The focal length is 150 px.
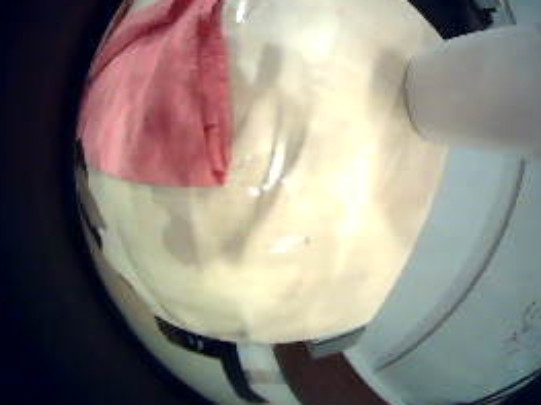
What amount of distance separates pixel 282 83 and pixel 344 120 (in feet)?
0.255

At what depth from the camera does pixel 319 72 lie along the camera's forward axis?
11.8 centimetres

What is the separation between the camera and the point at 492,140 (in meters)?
0.029

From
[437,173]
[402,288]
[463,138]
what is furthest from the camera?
[402,288]

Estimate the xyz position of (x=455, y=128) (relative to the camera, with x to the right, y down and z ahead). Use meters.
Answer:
(0.188, -0.070, 0.067)

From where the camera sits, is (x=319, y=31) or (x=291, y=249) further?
(x=291, y=249)

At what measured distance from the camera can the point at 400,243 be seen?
234mm

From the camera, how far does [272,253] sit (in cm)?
21.2

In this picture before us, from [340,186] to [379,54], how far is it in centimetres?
18.1

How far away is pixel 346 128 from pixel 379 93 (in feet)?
0.220

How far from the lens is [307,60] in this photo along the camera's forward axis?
11.3 centimetres

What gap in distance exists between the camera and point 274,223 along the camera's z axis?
191 millimetres

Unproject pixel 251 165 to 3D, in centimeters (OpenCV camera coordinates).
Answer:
(-2.0, -3.6, 16.2)

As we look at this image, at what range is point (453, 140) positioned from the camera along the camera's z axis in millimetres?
82

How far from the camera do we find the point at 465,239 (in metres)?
0.299

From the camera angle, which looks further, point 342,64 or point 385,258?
point 385,258

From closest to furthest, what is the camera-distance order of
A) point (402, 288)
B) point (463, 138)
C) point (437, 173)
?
point (463, 138) < point (437, 173) < point (402, 288)

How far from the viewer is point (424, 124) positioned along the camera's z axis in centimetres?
10.8

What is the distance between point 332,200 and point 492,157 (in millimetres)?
722

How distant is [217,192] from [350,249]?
0.648ft

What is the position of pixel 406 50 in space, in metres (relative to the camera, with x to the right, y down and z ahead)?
(0.160, -0.208, 0.083)

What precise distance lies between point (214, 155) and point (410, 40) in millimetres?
301

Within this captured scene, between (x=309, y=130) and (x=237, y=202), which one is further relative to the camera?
(x=237, y=202)
